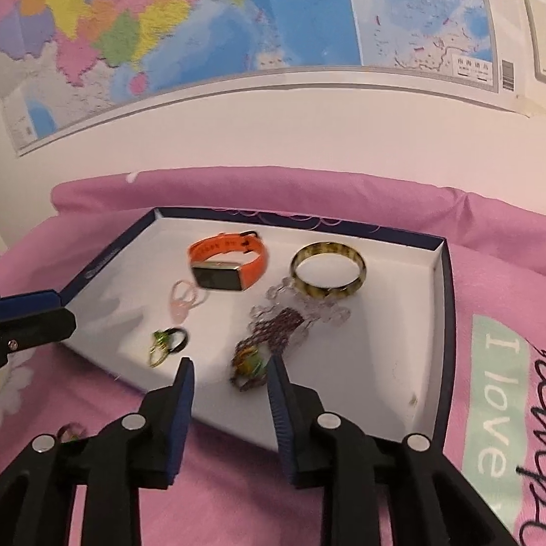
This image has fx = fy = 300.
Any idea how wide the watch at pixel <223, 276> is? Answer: 6.1 centimetres
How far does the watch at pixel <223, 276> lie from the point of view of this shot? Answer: 23.1 centimetres
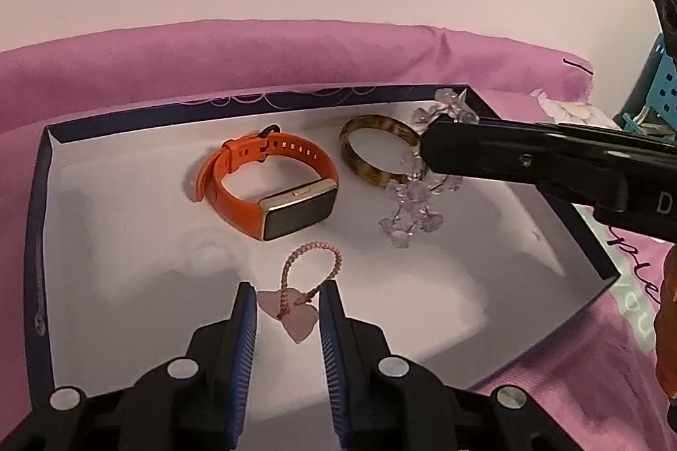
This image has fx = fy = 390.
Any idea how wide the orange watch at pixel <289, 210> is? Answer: 6.5 centimetres
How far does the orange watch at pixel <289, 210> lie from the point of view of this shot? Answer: 18.1 centimetres
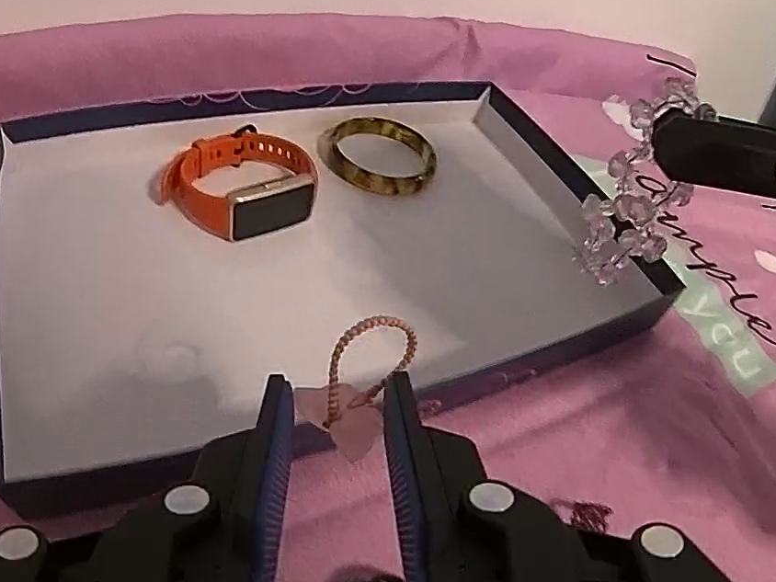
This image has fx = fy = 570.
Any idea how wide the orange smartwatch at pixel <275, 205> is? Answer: 6.9 centimetres
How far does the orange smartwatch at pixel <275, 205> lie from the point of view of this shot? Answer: 24.6 centimetres
